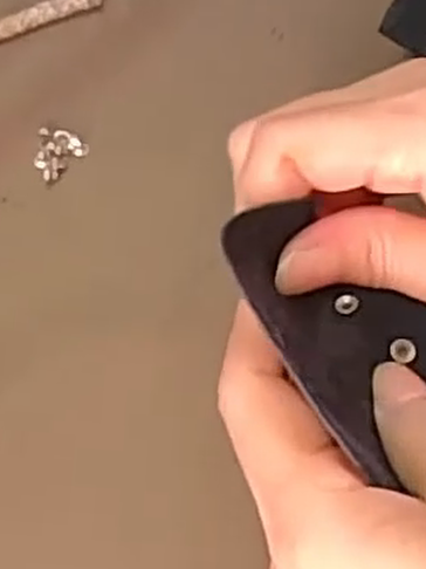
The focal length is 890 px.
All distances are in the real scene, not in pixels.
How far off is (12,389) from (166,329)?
0.160 ft

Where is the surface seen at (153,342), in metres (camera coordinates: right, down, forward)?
(-0.018, 0.017, 0.270)

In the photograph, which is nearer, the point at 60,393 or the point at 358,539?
the point at 358,539

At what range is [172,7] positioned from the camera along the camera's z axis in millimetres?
333

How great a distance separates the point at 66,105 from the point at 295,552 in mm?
188

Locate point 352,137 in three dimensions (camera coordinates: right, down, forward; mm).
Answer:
(33, -34, 209)

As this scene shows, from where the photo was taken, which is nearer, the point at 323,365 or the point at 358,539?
the point at 358,539

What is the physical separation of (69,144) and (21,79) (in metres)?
0.037

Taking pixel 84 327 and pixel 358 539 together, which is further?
pixel 84 327

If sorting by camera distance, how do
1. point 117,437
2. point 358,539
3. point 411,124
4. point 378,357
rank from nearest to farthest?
point 358,539
point 411,124
point 378,357
point 117,437

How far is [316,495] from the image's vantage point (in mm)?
180

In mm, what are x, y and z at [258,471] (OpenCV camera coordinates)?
(9, 38, 189)

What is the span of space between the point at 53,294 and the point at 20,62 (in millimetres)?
98

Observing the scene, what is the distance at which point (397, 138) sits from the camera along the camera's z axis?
20.6 cm

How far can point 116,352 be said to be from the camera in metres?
0.268

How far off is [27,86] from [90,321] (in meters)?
0.098

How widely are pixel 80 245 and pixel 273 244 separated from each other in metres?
0.087

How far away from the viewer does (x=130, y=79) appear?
32.0 cm

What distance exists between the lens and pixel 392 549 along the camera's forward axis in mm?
172

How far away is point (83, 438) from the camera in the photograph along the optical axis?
0.254 metres

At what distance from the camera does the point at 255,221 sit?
220mm

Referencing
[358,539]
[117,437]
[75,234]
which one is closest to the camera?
[358,539]

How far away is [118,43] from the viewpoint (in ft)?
1.073
